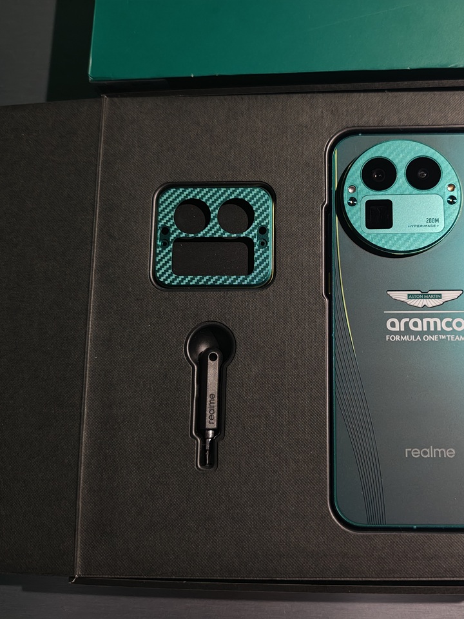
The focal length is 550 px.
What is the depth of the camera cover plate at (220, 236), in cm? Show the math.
Edges: (153, 236), (273, 236)
Real size ≈ 5.1 cm
Apparent size = 273 - 153 = 120 px
Distance from the camera = focal length * real size / apparent size = 550 * 5.1 / 120 = 23.4 cm
